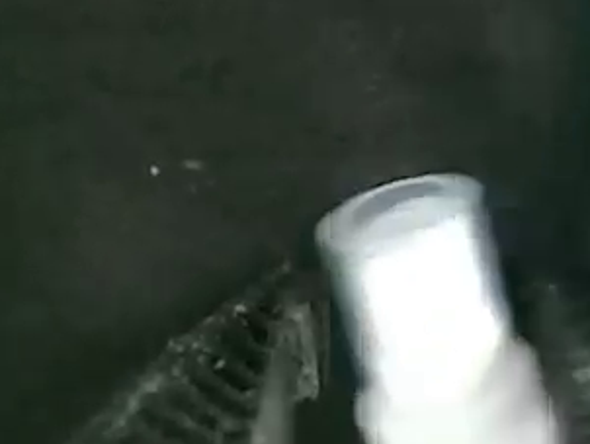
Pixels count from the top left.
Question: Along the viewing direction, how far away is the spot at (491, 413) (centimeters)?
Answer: 10.2 cm.

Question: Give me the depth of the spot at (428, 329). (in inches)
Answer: 4.0 in.

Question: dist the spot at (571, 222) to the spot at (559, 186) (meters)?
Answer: 0.005 m.

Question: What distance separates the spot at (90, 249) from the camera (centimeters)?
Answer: 11.9 cm.

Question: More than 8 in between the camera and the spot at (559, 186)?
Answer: No.

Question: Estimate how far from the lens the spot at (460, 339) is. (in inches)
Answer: 4.0 in.

